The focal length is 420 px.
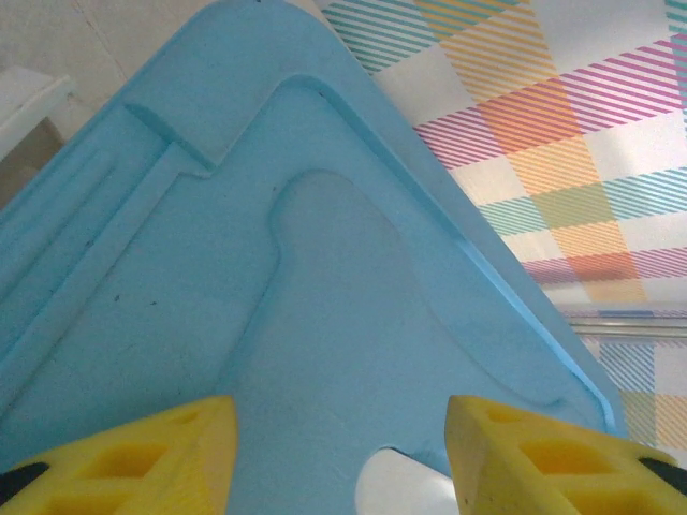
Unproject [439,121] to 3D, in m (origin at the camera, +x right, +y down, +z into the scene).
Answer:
(0.123, -0.165, 0.504)

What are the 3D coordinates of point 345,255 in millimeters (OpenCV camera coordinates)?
(2, -1, 126)

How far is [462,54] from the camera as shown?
42.1 centimetres

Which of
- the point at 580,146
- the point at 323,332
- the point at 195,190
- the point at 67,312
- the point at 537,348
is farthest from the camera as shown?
the point at 580,146

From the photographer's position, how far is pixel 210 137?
9.5 centimetres

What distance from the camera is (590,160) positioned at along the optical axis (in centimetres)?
49.4

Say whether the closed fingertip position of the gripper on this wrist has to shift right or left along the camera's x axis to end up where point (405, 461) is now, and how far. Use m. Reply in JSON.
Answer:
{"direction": "right", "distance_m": 0.021}

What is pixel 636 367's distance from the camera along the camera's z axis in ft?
2.549

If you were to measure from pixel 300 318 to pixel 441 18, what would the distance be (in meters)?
0.388

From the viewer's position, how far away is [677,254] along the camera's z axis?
23.60 inches

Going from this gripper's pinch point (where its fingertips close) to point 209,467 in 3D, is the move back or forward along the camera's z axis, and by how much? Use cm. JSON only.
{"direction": "back", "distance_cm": 1.7}

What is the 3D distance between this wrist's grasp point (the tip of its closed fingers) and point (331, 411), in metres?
0.026

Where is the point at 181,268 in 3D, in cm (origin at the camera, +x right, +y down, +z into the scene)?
(-3.3, 0.2, 8.9)

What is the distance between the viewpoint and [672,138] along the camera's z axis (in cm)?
43.9

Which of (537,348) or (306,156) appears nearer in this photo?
(306,156)

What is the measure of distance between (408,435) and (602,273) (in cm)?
69.5

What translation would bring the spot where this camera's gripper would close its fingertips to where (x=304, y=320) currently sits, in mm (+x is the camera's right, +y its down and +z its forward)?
(-10, -19, 20)

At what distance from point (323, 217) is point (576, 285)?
766mm

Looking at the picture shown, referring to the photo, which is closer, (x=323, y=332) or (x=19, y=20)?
(x=323, y=332)

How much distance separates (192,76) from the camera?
0.303ft

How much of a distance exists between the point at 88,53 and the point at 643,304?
880 mm

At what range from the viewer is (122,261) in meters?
0.080

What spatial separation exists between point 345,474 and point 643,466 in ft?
0.254

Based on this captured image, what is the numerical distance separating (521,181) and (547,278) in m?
0.275

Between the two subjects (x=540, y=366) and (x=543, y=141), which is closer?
(x=540, y=366)

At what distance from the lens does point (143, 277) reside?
0.083 meters

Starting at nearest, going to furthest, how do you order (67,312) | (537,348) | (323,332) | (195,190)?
1. (67,312)
2. (195,190)
3. (323,332)
4. (537,348)
